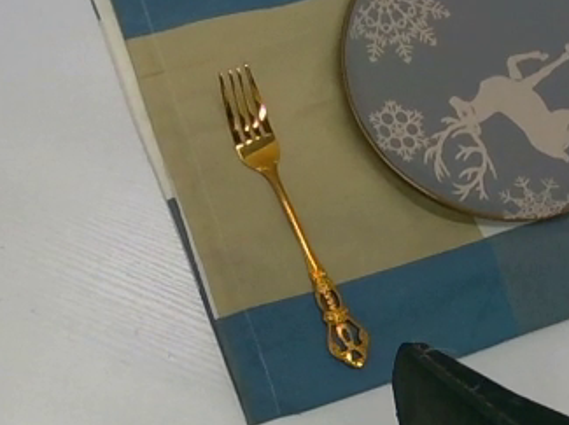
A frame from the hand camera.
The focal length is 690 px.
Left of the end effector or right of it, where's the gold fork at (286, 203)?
right
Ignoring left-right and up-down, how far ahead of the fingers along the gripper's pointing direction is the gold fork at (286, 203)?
22.9 cm
